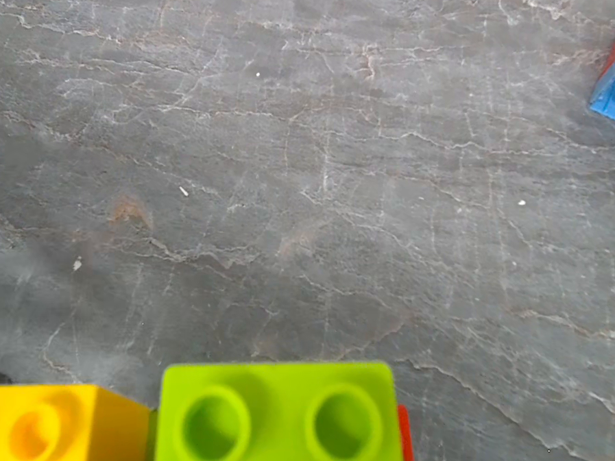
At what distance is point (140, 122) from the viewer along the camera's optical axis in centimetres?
21.7

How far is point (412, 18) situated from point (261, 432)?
0.244 metres

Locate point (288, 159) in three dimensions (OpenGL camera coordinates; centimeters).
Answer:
(-1.0, 3.2, -21.3)

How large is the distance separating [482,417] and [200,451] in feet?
0.471

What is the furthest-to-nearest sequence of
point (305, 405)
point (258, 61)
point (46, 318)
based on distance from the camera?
point (258, 61) → point (46, 318) → point (305, 405)

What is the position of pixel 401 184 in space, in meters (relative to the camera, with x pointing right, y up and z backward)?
(0.042, 0.020, -0.211)

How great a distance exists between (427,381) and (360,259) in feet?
0.164

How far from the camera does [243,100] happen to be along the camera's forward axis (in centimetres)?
22.6

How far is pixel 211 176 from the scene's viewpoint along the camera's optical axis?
0.208 meters

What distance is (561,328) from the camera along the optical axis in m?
0.189

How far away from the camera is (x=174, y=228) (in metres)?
0.197

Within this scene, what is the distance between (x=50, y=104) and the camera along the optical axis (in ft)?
0.719

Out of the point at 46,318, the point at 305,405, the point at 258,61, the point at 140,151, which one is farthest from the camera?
the point at 258,61

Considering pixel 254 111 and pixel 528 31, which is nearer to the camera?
pixel 254 111

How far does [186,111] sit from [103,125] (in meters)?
0.040

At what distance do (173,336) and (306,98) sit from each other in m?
0.123

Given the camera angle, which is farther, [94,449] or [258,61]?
[258,61]

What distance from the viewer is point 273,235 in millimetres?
198

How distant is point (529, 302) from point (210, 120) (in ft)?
0.520

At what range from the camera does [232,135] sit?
21.7cm

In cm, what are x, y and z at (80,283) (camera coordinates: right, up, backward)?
(-9.4, -2.0, -18.5)

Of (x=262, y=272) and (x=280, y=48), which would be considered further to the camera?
(x=280, y=48)

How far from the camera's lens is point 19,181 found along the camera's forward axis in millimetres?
201
